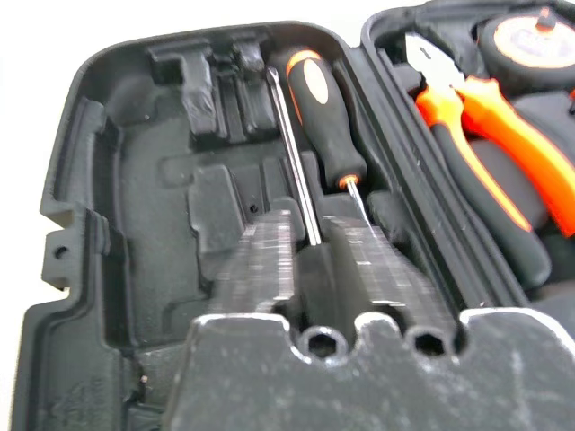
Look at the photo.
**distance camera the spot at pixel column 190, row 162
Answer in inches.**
6.9 inches

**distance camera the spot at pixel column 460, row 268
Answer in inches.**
4.9 inches

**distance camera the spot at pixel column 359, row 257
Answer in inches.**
3.2 inches

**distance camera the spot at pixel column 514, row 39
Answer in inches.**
7.6 inches

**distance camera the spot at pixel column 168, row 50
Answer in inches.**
7.4 inches

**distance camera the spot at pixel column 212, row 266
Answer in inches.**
5.1 inches

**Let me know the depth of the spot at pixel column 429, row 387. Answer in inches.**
1.9 inches

